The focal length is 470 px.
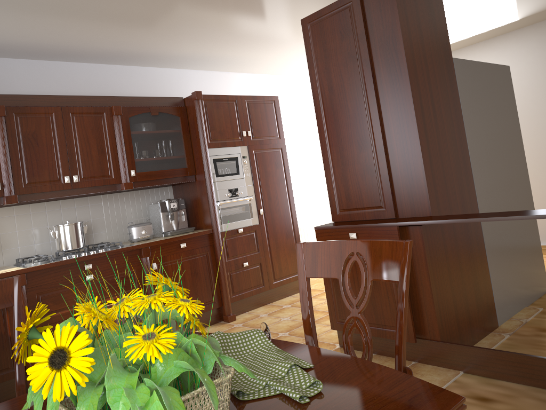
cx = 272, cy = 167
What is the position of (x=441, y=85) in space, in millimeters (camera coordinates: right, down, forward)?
(1047, -508, 2923)

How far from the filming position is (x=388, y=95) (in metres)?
2.79

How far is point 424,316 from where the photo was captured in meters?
2.60

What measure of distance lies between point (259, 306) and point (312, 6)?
106 inches

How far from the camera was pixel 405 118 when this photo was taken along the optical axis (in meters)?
2.72

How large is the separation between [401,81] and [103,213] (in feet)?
9.15

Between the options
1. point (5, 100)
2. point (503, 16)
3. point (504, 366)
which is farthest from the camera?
point (503, 16)

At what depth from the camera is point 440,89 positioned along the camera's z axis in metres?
2.91

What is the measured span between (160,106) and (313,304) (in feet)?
7.30

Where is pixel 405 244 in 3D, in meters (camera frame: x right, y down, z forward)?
(0.28, 0.16, 0.98)

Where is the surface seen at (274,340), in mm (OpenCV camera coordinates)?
(3, 384, 1044)

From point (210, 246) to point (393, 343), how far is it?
189cm

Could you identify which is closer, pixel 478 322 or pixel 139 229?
pixel 478 322

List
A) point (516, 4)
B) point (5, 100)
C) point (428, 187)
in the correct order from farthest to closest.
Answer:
point (516, 4) > point (5, 100) > point (428, 187)

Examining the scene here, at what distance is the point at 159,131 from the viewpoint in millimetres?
4095

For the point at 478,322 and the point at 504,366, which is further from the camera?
the point at 478,322

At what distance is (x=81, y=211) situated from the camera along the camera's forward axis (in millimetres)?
4018

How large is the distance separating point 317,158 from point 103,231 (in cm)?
289

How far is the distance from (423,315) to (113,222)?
277 centimetres

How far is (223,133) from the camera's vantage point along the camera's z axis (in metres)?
4.39

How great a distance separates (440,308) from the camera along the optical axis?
8.46 ft

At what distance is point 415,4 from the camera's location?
284cm
